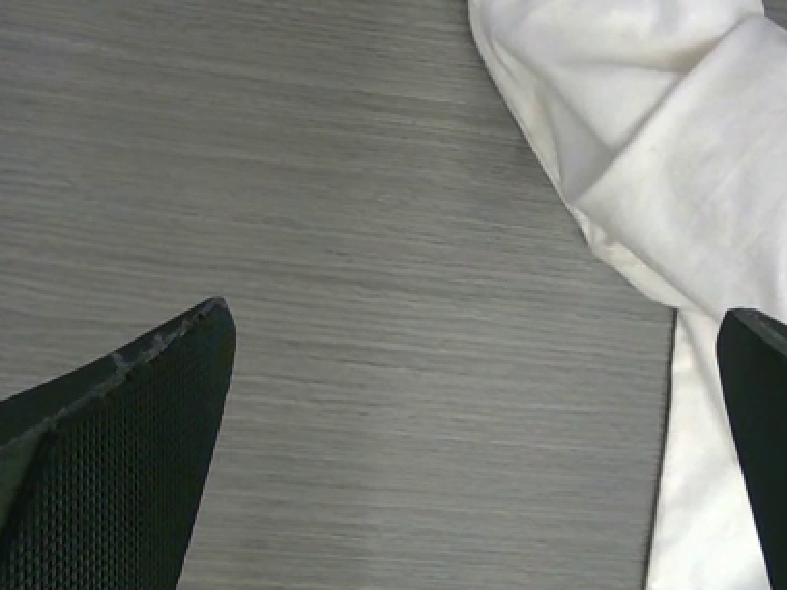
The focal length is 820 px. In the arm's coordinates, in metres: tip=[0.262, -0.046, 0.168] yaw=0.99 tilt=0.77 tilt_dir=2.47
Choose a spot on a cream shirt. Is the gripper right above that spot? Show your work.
Cream shirt: pixel (707, 135)
Going straight down, the gripper lands at: (451, 225)
Error right in the picture ≈ 0.077 m
Error up in the picture ≈ 0.034 m
Picture right, in the arm's axes = (cos(yaw), sin(yaw)) = (cos(0.99), sin(0.99)) = (0.549, 0.836)
Picture up, in the arm's axes = (-sin(yaw), cos(yaw)) = (-0.836, 0.549)
Move = error right · picture right + error up · picture up = 0.077 · (0.549, 0.836) + 0.034 · (-0.836, 0.549) = (0.014, 0.083) m
New position = tip + move = (0.262, -0.046) + (0.014, 0.083) = (0.276, 0.037) m
Distance to move = √(0.014² + 0.083²) = 0.084 m
Lined up (within 0.02 m)? 0.084 ≥ 0.02, so no
